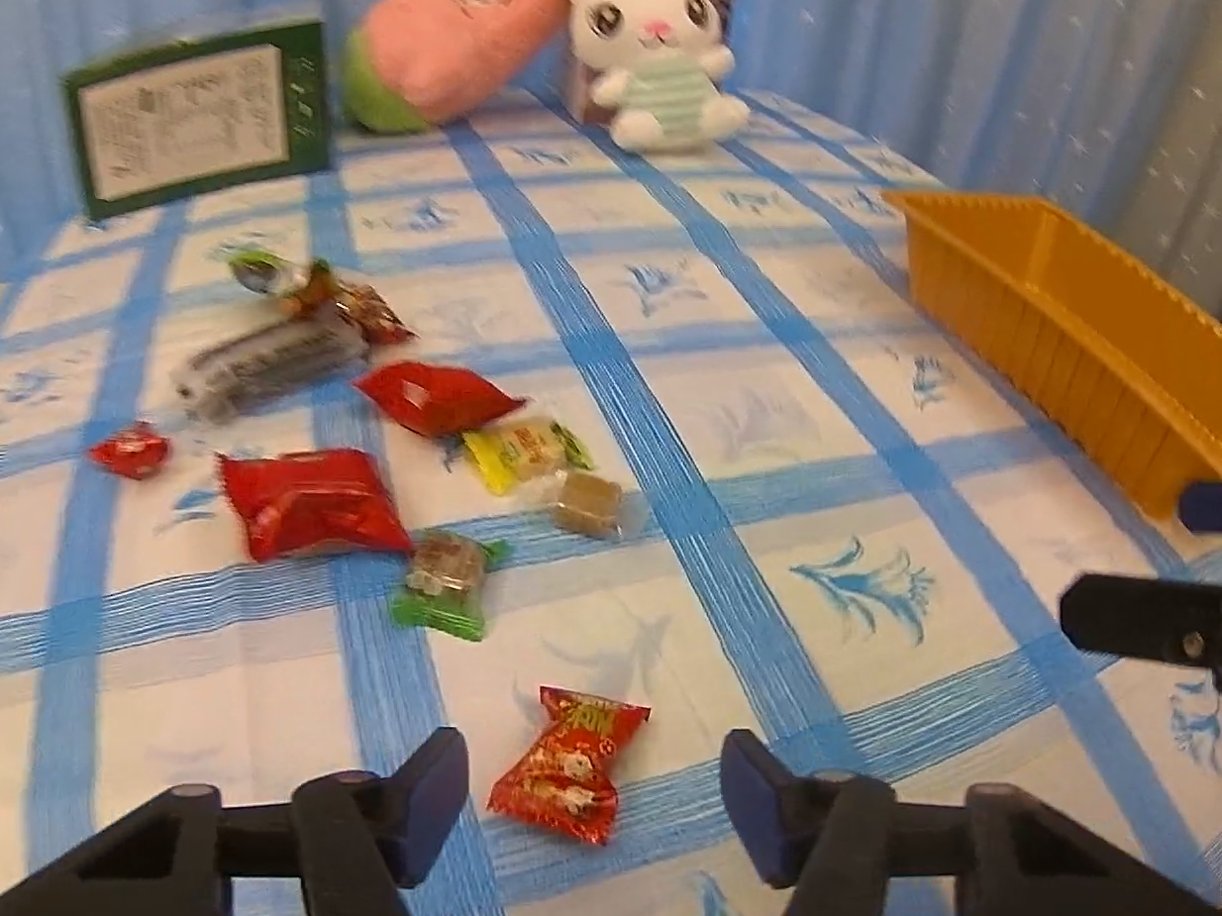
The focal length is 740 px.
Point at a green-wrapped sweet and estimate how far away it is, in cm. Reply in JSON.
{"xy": [446, 577], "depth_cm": 23.1}
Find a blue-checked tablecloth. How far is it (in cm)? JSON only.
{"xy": [718, 404], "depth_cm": 32.6}
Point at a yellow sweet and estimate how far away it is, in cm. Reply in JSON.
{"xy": [525, 449], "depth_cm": 27.8}
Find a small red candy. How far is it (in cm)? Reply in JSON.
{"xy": [571, 777], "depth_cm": 18.9}
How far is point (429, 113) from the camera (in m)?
0.52
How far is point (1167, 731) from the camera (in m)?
0.23
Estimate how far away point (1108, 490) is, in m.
0.32
